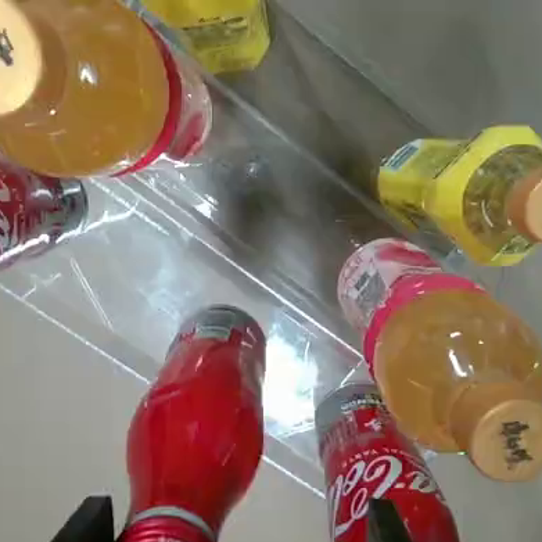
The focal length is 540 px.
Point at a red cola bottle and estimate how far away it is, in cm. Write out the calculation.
Position in the image: (196, 426)
Endpoints: (128, 453), (244, 492)
Size in pixels = √((244 − 128)² + (492 − 453)²) = 122 px
Physical size ≈ 4.1 cm
Distance from the camera = focal length × physical size ÷ size in pixels = 540 × 4.1 ÷ 122 = 18.1 cm
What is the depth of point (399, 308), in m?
0.235
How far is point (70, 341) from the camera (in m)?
0.469
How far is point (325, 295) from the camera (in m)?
0.452
